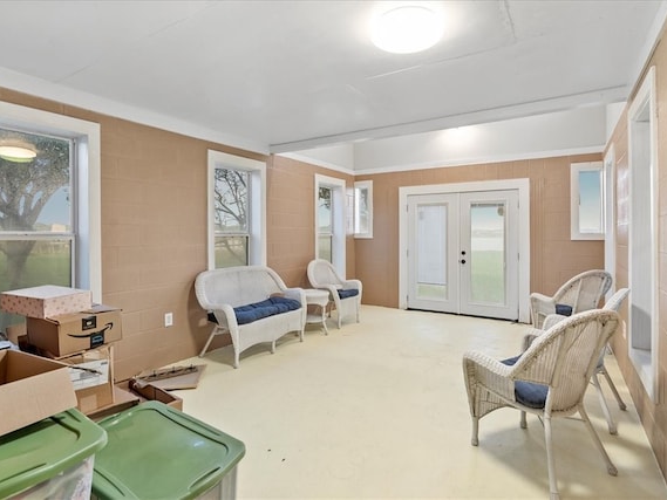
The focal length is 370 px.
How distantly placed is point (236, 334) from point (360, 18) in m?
2.79

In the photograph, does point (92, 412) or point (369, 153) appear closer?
point (92, 412)

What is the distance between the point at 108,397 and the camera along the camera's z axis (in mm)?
1952

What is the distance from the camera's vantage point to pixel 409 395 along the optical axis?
115 inches

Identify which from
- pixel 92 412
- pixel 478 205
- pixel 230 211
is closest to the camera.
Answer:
pixel 92 412

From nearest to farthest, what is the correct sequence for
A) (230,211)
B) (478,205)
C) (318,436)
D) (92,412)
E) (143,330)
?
1. (92,412)
2. (318,436)
3. (143,330)
4. (230,211)
5. (478,205)

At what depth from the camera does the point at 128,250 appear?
10.9 ft

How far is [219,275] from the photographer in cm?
410

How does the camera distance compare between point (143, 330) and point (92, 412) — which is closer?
point (92, 412)

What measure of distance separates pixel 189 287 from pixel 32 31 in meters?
2.42

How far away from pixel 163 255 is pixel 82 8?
2.21m

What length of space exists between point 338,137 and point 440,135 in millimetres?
2338

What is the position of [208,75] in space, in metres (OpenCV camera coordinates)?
(-0.90, -1.25, 2.67)

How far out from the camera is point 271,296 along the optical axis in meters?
4.63

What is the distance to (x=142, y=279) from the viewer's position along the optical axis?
345 cm

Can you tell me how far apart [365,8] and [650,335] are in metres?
2.82

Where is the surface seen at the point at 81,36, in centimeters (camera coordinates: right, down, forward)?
(-144, -122, 215)

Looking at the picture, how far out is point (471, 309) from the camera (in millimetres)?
5733

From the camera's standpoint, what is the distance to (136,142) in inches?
133

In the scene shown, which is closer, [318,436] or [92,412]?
[92,412]

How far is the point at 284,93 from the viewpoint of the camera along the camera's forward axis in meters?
3.01

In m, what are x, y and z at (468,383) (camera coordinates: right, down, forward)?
(0.79, 0.78, 2.18)

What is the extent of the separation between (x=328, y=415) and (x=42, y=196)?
277 cm
